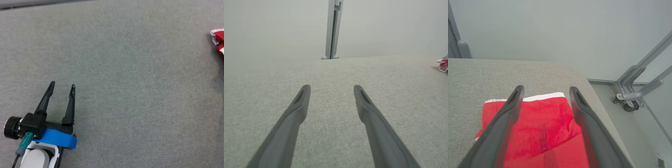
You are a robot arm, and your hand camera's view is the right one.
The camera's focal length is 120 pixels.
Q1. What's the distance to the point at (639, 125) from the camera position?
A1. 75.1 centimetres

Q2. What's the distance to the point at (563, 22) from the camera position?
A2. 49.4 centimetres

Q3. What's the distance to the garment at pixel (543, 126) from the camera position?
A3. 17.4 centimetres

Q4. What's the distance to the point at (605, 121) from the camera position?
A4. 27.7 centimetres

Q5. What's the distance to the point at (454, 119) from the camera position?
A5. 15.8 centimetres

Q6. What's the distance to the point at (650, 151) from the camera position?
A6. 66.0 centimetres

